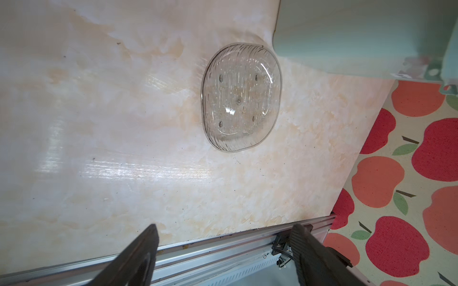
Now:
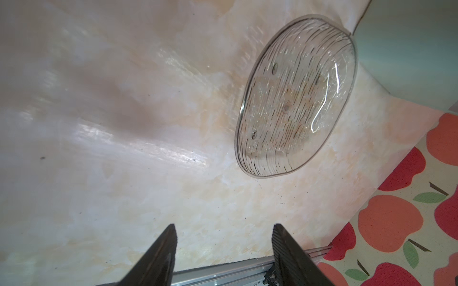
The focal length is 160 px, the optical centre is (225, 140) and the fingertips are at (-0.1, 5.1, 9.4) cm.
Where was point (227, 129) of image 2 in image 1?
[200, 123]
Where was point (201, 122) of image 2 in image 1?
[180, 122]
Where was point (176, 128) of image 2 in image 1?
[165, 128]
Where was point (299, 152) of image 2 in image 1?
[261, 131]
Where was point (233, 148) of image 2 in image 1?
[205, 135]
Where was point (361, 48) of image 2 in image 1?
[283, 49]
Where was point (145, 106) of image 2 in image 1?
[144, 118]
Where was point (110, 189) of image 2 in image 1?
[132, 174]
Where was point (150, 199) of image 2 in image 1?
[158, 179]
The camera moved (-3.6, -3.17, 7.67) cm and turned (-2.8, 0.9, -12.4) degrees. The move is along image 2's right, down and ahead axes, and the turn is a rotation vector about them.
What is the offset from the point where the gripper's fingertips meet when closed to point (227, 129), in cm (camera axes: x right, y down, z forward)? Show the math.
Same point in image 1: (200, 123)
Lens distortion: small
Without the rotation = (200, 123) rotated by (2.8, -0.9, 12.4) degrees = (202, 110)
Shift in x = 202 - 227 = -25 px
Pixels from centre = 202 - 225 = -23 px
Depth = (focal length * move right - pixels from centre * move ahead) / shift = (160 * (-3.6) - (-23) * 7.67) / (-25) = (-576 - (-176.41)) / (-25) = -399.59 / (-25) = 16.0 cm
Right of the camera = (x - centre x) * depth / focal length = (227 - 225) * 16.0 / 160 = 0.2 cm
Down from the camera = (y - centre y) * depth / focal length = (129 - 140) * 16.0 / 160 = -1.1 cm
From the fingertips = (right, down, depth) - fingertips = (0.2, -1.1, 16.0) - (-0.1, 5.1, 9.4) = (0.3, -6.2, 6.6) cm
Between the fingers? no
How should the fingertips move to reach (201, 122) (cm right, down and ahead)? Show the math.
Same point in image 1: (180, 122)
Lens distortion: small
Without the rotation = (180, 122) rotated by (2.8, -0.9, 12.4) degrees = (183, 104)
Shift in x = 183 - 201 = -18 px
Pixels from centre = 183 - 225 = -42 px
Depth = (focal length * move right - pixels from centre * move ahead) / shift = (160 * (-3.6) - (-42) * 7.67) / (-18) = (-576 - (-322.14)) / (-18) = -253.86 / (-18) = 14.1 cm
Right of the camera = (x - centre x) * depth / focal length = (201 - 225) * 14.1 / 160 = -2.1 cm
Down from the camera = (y - centre y) * depth / focal length = (122 - 140) * 14.1 / 160 = -1.6 cm
From the fingertips = (right, down, depth) - fingertips = (-2.1, -1.6, 14.1) - (-0.1, 5.1, 9.4) = (-2.0, -6.7, 4.7) cm
Between the fingers? no
